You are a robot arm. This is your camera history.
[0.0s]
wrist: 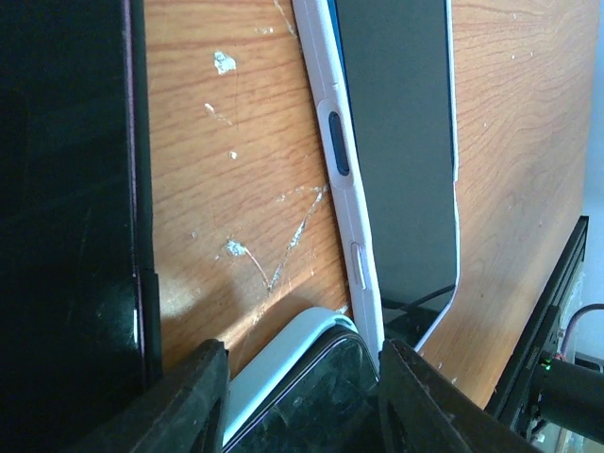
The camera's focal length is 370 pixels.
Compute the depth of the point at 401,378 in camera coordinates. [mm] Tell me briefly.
Around 78 millimeters.
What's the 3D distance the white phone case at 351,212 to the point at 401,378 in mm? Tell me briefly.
approx 54 millimeters
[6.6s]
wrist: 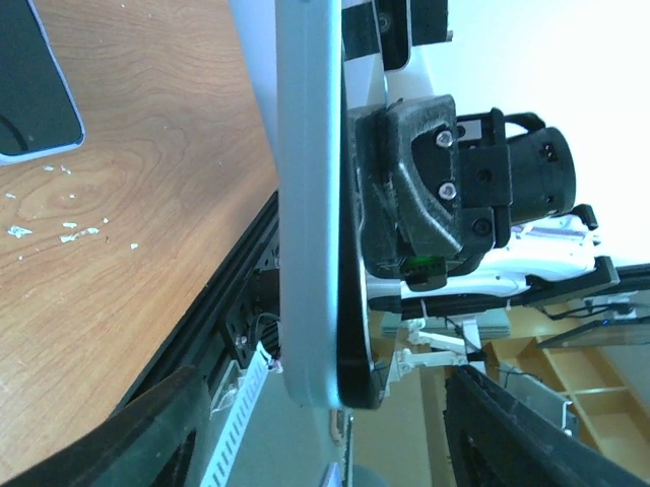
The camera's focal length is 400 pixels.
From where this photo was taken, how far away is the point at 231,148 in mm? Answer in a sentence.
Its depth is about 523 millimeters.
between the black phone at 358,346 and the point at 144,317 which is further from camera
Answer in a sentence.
The point at 144,317 lies farther out.
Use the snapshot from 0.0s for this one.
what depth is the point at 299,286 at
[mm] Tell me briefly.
119 millimeters from the camera.
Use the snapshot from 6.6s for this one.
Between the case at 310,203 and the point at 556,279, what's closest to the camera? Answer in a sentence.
It's the case at 310,203.
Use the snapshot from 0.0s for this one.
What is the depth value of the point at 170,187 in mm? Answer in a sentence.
The point at 170,187 sits about 83 millimeters away.
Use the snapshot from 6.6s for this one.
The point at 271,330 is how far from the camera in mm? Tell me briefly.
Approximately 500 millimeters.
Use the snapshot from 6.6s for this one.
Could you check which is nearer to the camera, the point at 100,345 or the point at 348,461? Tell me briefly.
Should be the point at 100,345.
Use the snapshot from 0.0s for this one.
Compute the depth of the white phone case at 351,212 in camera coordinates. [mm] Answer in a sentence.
It's about 117 millimeters away.
